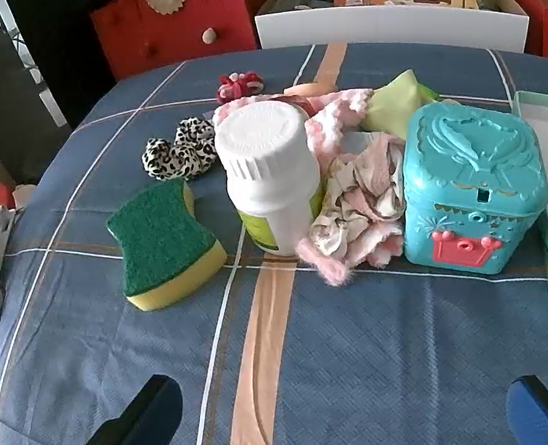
[request] Point [57, 162] closer than 100cm to the lens?
A) No
B) Yes
[reply] B
[request] Point [403, 311] closer than 10cm to the lens?
A) No
B) Yes
[reply] A
[request] Point [219, 295] closer than 40cm to the lens?
A) Yes
B) No
[reply] A
[request] Point [470, 147] closer than 10cm to the lens?
A) No
B) Yes
[reply] A
[request] Point [55, 215] closer than 26cm to the lens?
A) Yes
B) No
[reply] B
